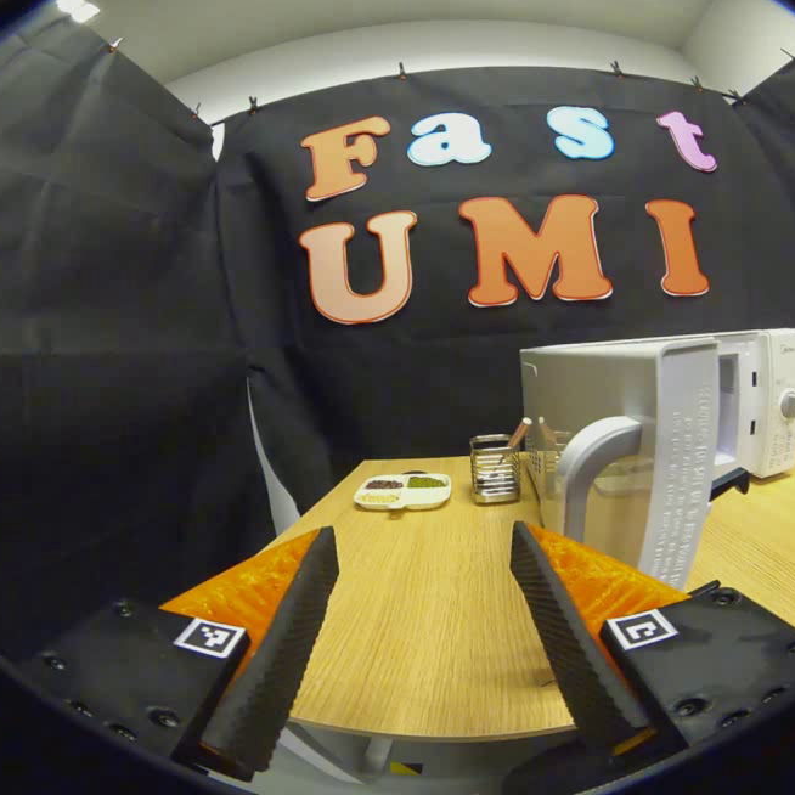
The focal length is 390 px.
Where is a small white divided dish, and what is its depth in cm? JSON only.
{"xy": [376, 499], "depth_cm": 58.3}
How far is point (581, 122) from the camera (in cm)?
85.9
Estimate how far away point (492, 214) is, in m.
0.897
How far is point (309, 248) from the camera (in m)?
0.977
